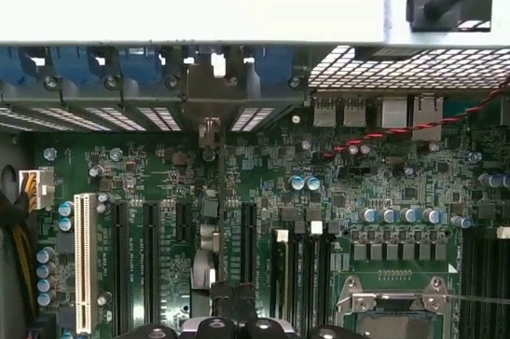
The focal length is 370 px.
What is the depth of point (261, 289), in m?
0.236
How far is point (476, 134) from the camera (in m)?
0.233
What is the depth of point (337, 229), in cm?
21.7
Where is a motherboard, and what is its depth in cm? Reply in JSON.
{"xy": [347, 238], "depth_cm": 23.5}
